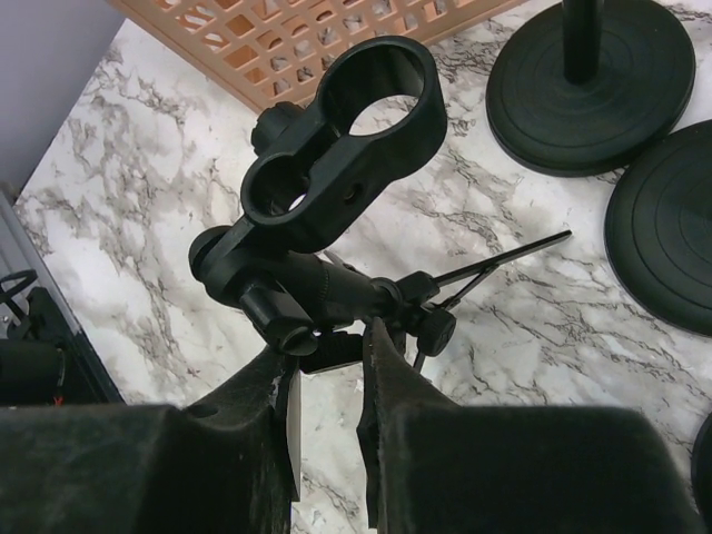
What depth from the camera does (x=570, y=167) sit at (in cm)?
24.8

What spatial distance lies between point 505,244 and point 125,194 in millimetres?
374

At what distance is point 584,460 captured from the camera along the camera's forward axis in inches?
1.21

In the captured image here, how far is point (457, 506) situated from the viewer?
0.029 meters

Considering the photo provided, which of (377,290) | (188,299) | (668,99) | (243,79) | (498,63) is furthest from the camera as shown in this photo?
(188,299)

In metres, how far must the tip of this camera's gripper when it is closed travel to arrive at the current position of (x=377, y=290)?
0.025

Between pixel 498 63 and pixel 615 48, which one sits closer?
pixel 615 48

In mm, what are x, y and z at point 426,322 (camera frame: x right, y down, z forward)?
(29, 23, 191)

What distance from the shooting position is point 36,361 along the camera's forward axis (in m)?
0.399

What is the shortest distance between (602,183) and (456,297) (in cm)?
10.6

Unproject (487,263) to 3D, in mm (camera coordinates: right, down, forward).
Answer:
(77, -4, 263)

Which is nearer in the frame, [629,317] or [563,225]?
[629,317]

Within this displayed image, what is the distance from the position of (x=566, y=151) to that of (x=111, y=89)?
475 millimetres

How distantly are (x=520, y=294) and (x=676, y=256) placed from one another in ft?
0.260

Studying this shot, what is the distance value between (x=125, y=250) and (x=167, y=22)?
23.9 centimetres

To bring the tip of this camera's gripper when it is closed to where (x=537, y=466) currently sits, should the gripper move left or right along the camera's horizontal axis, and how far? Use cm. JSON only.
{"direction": "right", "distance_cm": 1.8}

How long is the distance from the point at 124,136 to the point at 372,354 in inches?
18.07

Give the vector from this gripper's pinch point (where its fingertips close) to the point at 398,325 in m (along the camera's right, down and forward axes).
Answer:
(0.022, 0.004, 0.033)

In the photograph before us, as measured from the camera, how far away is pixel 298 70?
32.9cm

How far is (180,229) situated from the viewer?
0.394 m

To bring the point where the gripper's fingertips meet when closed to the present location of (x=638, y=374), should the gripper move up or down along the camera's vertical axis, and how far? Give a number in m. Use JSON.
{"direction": "down", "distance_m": 0.035}

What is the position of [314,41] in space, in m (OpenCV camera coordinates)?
(-0.031, -0.155, 0.294)

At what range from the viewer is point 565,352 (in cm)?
24.3

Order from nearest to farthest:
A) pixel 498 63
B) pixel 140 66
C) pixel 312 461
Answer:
1. pixel 312 461
2. pixel 498 63
3. pixel 140 66

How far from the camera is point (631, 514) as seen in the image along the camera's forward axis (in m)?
0.028

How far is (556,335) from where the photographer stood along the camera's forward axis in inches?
9.69

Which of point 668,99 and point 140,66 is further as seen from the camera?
point 140,66
